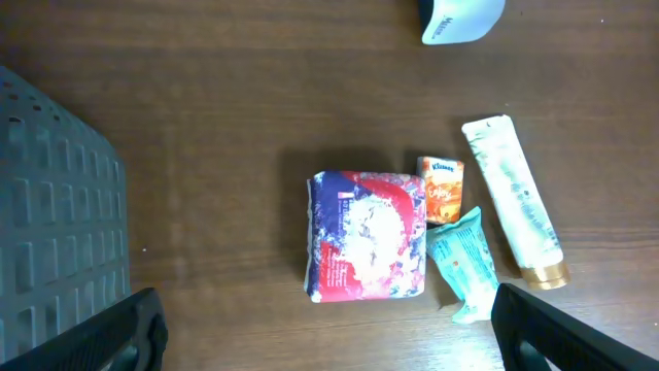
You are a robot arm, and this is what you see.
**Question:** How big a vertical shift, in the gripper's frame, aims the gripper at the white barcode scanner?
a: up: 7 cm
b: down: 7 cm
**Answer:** a: up: 7 cm

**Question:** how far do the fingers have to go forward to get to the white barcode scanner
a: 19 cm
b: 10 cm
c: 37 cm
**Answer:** c: 37 cm

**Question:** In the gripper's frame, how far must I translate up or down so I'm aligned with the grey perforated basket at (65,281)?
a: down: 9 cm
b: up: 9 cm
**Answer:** a: down: 9 cm

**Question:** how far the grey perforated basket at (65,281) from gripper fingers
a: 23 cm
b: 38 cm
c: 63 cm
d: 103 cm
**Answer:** a: 23 cm

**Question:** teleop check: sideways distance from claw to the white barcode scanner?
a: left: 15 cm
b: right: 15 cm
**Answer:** b: right: 15 cm

